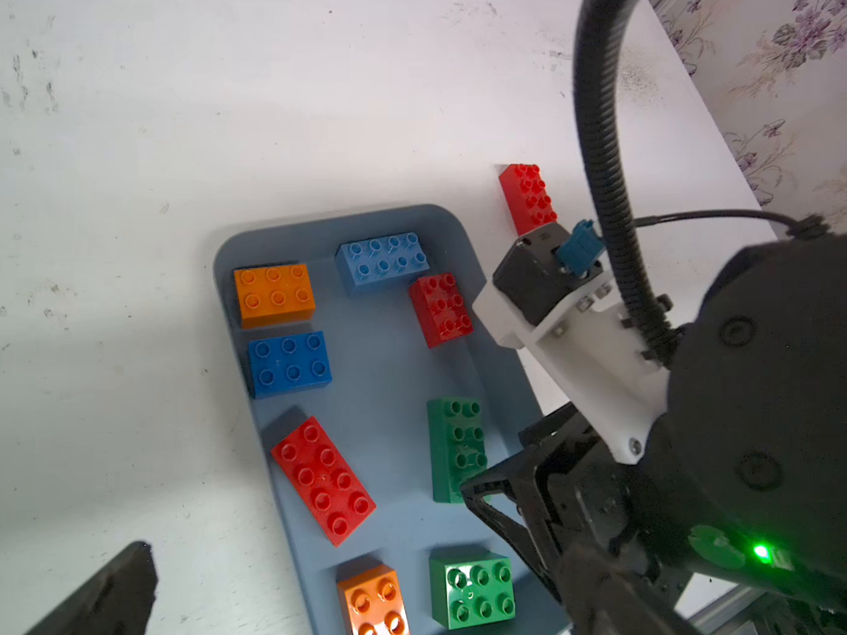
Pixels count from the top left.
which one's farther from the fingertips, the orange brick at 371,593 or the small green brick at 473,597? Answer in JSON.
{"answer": "small green brick"}
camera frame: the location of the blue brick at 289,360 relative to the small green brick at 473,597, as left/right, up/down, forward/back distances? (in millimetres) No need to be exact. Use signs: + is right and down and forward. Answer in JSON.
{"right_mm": -112, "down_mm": -134, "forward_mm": 9}
